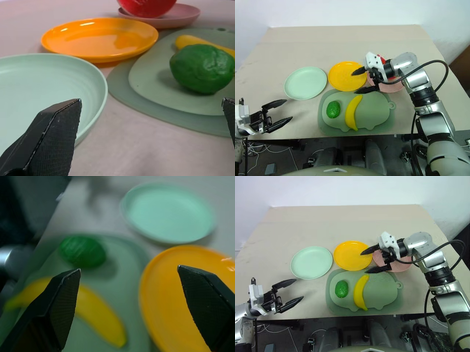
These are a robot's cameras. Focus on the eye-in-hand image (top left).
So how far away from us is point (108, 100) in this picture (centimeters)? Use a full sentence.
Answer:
The z-distance from the camera to point (108, 100) is 23.1 cm.
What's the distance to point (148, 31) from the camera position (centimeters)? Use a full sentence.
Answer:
From where the picture was taken, point (148, 31) is about 37.1 cm away.
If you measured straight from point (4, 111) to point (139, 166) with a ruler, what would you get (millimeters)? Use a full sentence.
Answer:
Going straight from point (4, 111) to point (139, 166) covers 150 mm.
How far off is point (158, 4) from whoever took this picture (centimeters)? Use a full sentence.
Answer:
Point (158, 4) lies at roughly 46.6 cm from the camera.
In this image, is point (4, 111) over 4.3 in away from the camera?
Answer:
Yep.
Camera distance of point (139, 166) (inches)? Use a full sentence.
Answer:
Point (139, 166) has a depth from the camera of 6.3 in.
